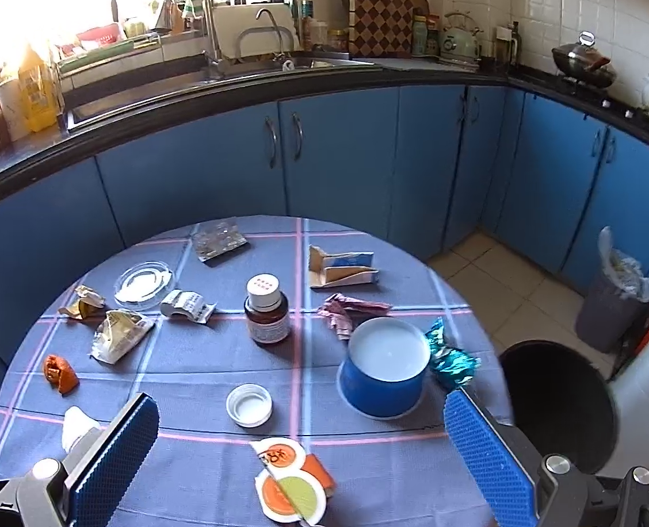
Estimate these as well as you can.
(1) What's the camera's distance to the spot at (425, 383)?
Solution: 0.32 metres.
(2) What's the camera's distance to the spot at (382, 300)?
Solution: 0.41 metres.
(3) What's the camera's distance to the spot at (428, 233)?
Solution: 1.31 metres.
(4) What's the camera's distance to the spot at (412, 242)?
Solution: 1.27 metres.
(5) What's the camera's distance to the spot at (294, 180)?
Solution: 0.79 metres.
